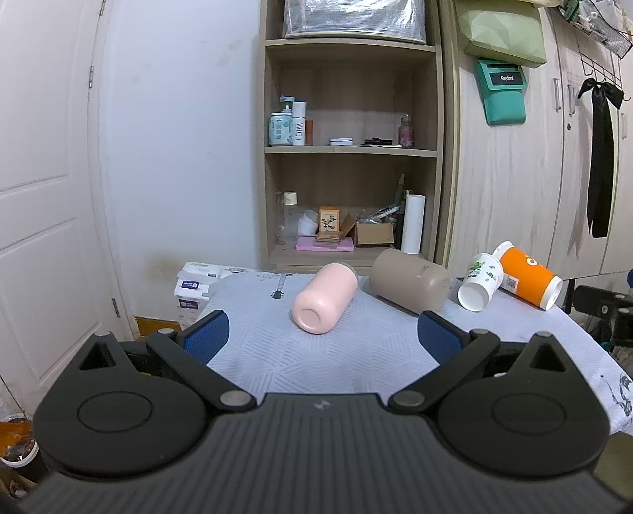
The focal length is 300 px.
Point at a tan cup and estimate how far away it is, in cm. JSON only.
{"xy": [410, 283], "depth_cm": 38.2}
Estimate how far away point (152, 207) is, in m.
1.15
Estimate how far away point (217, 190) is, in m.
1.12
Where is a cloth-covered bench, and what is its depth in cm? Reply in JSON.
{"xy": [356, 356], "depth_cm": 31.8}
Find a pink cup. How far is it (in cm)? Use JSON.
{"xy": [325, 303], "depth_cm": 34.4}
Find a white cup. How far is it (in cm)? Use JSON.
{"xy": [480, 282], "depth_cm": 38.4}
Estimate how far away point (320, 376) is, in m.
0.28
